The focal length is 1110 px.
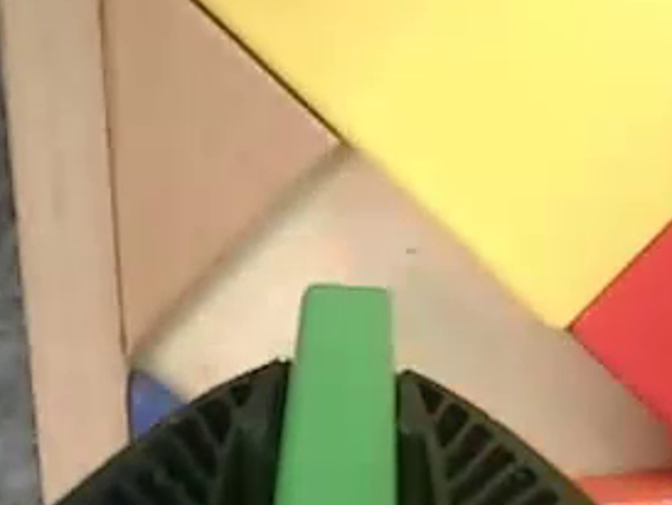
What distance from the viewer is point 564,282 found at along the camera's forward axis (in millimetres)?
131

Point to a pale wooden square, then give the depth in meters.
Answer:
(424,316), 0.137 meters

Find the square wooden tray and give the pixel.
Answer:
(45, 126)

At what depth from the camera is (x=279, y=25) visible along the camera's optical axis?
0.119 m

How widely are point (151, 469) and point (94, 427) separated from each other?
0.086 ft

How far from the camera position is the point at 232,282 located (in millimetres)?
133

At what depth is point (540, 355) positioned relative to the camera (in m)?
0.141

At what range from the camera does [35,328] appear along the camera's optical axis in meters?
0.126

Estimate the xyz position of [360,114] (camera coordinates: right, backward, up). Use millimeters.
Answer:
(3, -123, 15)

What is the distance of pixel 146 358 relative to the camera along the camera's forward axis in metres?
0.134

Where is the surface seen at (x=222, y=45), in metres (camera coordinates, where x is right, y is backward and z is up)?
(-0.012, -0.119, 0.022)

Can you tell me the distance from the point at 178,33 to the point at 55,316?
3.4cm

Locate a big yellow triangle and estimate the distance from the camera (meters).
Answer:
[547,57], 0.123 meters

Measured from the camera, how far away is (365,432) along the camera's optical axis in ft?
0.363

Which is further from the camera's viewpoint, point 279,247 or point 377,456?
point 279,247

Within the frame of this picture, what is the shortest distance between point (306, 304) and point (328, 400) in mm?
15

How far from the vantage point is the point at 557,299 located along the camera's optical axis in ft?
0.431

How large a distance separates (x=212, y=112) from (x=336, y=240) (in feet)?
0.074

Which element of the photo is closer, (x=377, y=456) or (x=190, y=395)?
(x=377, y=456)
